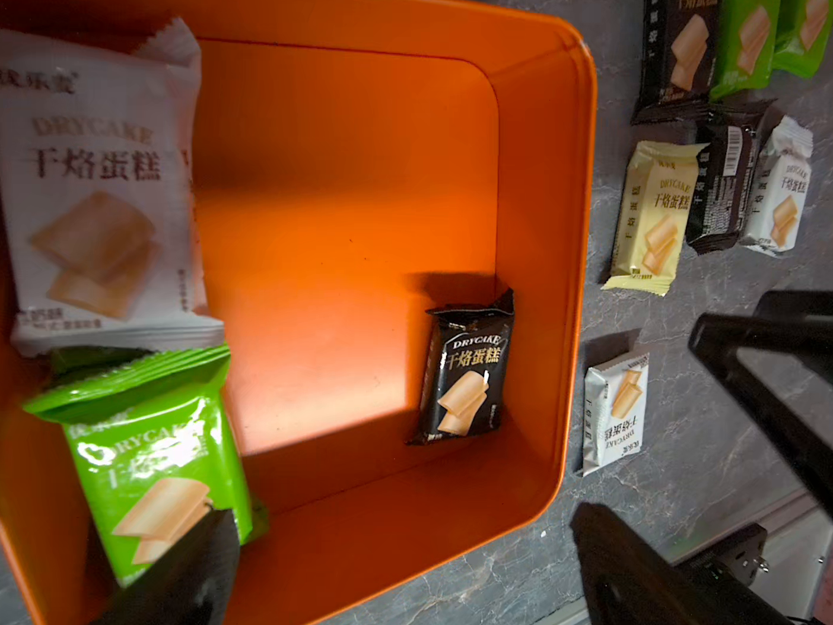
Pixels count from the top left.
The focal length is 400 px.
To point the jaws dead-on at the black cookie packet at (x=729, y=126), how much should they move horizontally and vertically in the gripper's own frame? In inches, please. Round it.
Right: 8 inches / up: 3 inches.

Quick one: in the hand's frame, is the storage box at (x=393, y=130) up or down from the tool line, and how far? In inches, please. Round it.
Up: 3 inches.

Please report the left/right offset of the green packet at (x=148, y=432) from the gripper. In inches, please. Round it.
Left: 3 inches.

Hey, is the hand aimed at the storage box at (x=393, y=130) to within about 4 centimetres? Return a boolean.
False

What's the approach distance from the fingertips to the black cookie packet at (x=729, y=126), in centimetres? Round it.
19 centimetres.

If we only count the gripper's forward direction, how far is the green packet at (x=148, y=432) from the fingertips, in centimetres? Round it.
3 centimetres.

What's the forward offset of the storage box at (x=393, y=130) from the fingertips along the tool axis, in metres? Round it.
0.12 metres.

